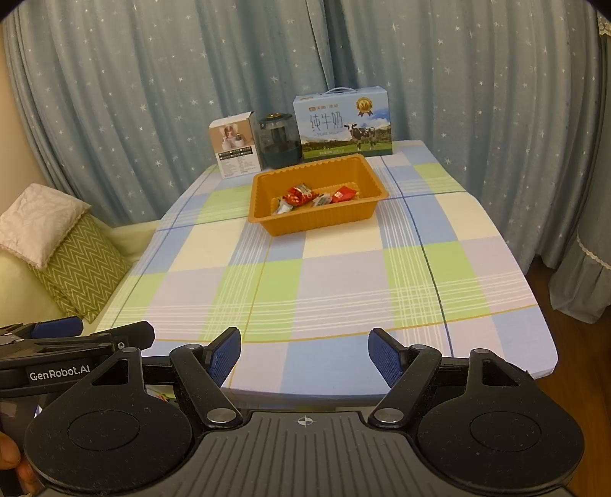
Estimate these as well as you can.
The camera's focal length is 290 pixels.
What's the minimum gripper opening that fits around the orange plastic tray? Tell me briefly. Around 27.0 cm across.
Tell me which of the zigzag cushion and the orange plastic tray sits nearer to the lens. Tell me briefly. I'd say the orange plastic tray.
